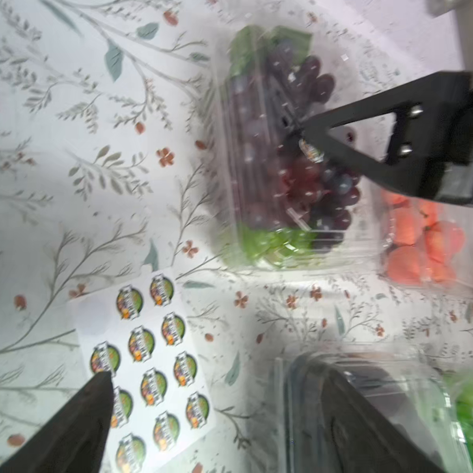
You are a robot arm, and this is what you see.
<question>Does the direction the gripper faces take it within 4 cm of the sheet at 150,360? (yes/no)</question>
<answer>no</answer>
<question>Does the direction the gripper faces take it within 4 cm of the sticker at 311,149? (yes/no)</question>
<answer>no</answer>
<question>What's the camera's distance to the sheet at 150,360 (centimeters)? Leave out the unit.</question>
<answer>18.8</answer>
<question>How much approach distance remains between the fingertips and the sticker at 311,149 (centimeters)? Leave out the unit.</question>
<answer>13.9</answer>
